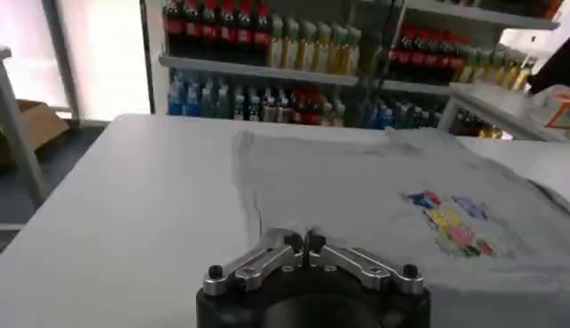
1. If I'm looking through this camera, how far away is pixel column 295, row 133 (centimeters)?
Approx. 61.9 cm.
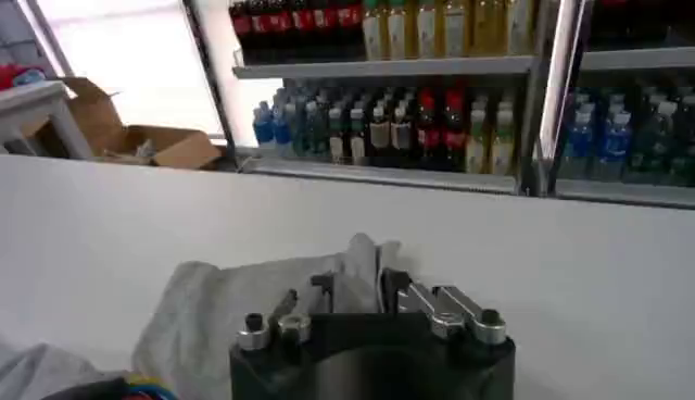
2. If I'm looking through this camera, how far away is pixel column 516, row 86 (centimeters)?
Approx. 93.3 cm.
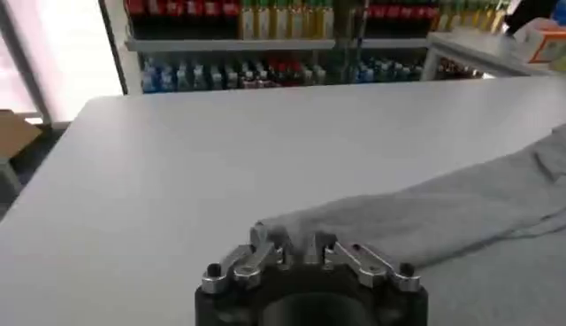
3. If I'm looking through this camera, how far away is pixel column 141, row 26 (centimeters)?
Approx. 113.8 cm.
